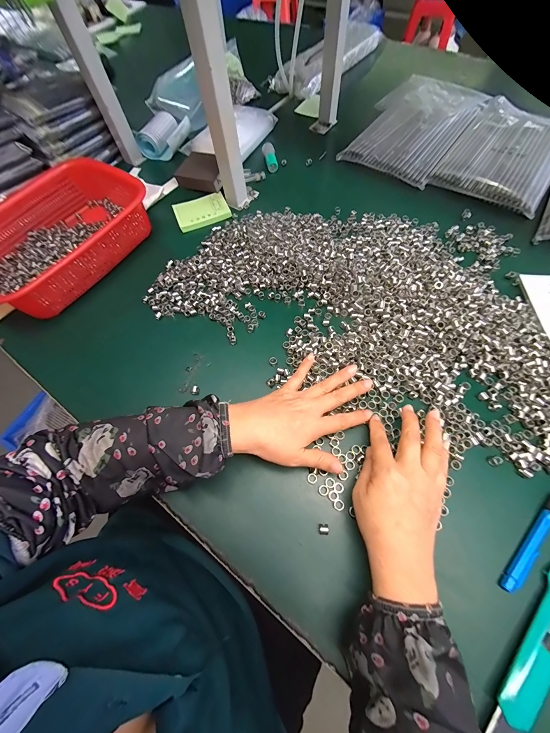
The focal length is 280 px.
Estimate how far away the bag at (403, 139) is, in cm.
57.8
